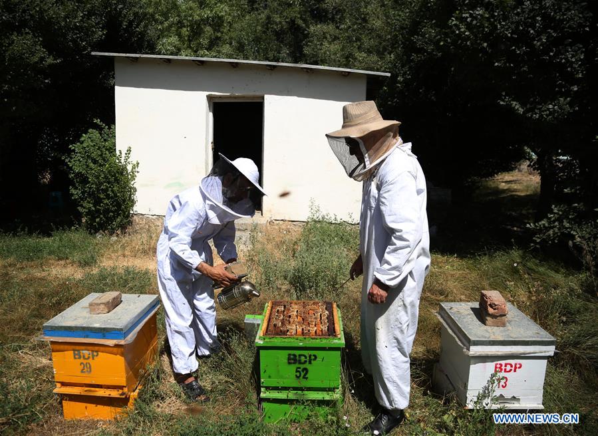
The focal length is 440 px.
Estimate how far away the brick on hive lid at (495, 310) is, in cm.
292.2
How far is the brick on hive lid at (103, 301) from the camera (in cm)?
298.8
